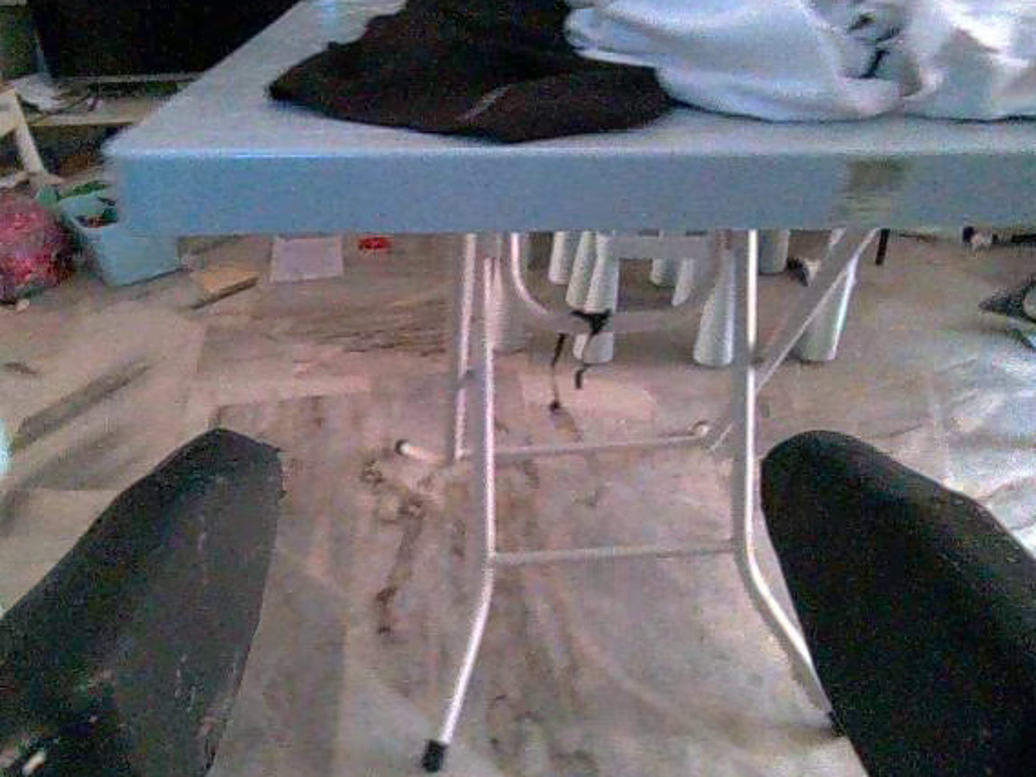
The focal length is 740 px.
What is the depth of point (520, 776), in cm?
85.6
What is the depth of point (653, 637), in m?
1.000
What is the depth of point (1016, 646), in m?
0.060
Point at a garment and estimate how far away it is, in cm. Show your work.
Location: (480, 62)
Endpoints: (320, 54), (653, 74)
Apparent size = √((653 - 320)² + (74 - 54)²) = 334 px
Physical size ≈ 20.3 cm
Distance = focal length · physical size / apparent size = 740 · 20.3 / 334 = 45.0 cm
